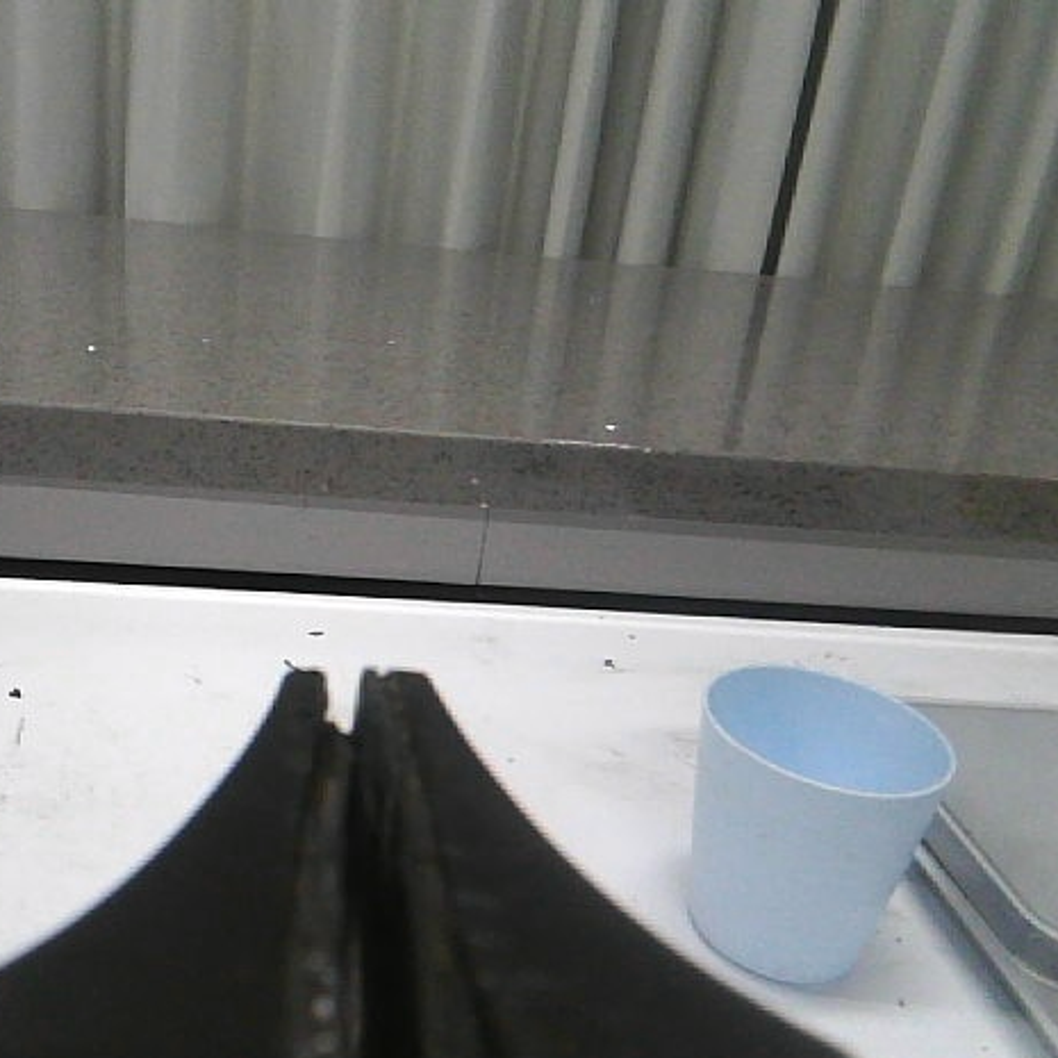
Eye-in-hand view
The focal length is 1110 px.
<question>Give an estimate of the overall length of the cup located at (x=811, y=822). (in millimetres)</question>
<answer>103</answer>
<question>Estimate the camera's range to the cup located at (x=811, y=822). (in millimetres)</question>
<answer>338</answer>
